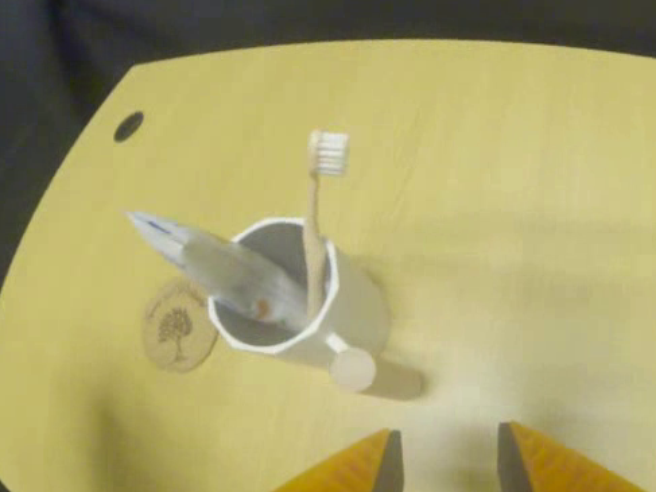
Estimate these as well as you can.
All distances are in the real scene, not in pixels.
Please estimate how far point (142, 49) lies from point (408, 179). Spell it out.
Eighty-one centimetres
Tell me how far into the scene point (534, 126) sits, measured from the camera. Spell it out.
Thirty-three centimetres
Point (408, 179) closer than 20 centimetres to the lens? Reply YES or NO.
NO
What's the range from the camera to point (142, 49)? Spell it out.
Eighty-three centimetres
